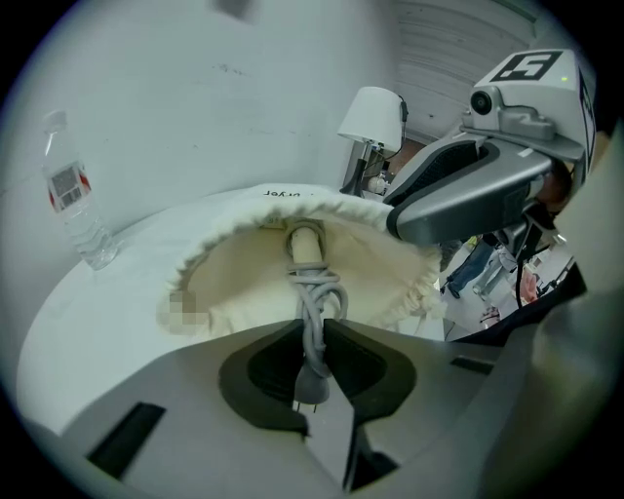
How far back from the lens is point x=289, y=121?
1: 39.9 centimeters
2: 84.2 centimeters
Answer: 1
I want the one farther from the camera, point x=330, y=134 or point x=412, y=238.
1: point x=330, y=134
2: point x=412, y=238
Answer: 1
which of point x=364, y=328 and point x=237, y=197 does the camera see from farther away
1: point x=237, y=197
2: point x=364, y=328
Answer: 1
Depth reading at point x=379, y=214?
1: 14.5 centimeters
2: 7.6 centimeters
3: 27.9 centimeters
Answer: 2
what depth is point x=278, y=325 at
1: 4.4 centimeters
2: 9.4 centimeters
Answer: 2
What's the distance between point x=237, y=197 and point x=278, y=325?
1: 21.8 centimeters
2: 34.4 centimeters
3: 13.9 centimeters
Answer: 2
